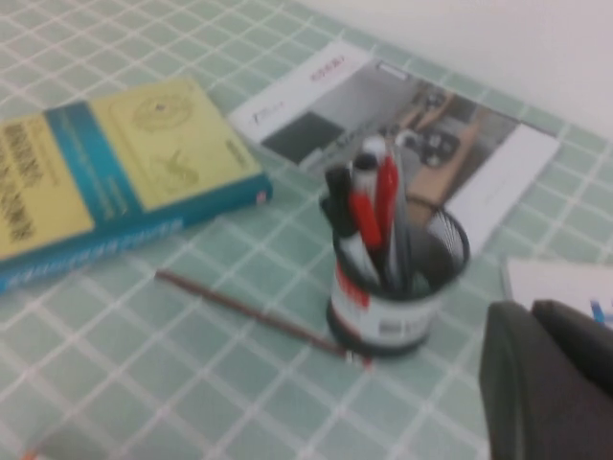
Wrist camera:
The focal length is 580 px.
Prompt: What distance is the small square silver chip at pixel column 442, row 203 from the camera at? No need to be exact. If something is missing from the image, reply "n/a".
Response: n/a

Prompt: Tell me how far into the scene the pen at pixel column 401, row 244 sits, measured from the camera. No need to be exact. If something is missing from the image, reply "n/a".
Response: around 0.38 m

